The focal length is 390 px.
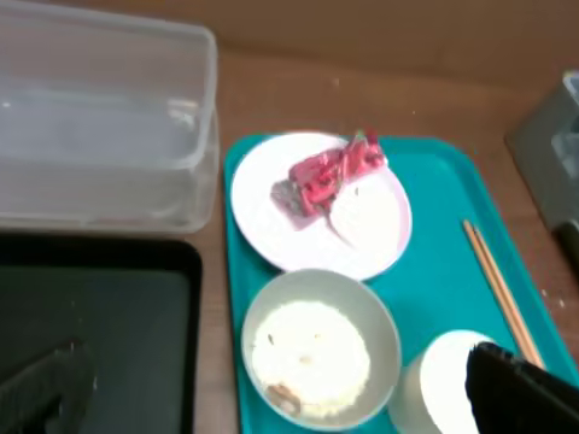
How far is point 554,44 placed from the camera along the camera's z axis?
57.9 centimetres

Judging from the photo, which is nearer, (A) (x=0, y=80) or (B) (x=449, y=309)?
(B) (x=449, y=309)

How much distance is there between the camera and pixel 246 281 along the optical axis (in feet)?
1.161

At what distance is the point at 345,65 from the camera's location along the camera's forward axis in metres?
0.577

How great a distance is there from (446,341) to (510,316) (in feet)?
0.530

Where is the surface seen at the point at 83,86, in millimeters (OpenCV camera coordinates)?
(-233, -148, 437)

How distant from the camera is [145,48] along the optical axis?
1.293ft

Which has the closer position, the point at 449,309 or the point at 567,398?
the point at 567,398

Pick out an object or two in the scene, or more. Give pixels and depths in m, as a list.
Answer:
- cup (439, 380): 0.254 m
- large plate (379, 223): 0.410 m
- bowl (320, 344): 0.320 m

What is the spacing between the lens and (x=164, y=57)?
15.89 inches

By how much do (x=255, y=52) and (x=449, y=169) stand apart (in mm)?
309

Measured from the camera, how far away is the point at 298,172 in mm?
384

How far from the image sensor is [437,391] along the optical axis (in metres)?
0.250

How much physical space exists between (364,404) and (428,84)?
478 mm

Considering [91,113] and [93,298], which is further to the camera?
[91,113]

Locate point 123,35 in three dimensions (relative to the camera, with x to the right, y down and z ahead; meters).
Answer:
(-0.164, -0.179, 0.382)

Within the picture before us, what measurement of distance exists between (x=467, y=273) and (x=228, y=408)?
0.271 metres

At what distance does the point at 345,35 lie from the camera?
0.546 meters
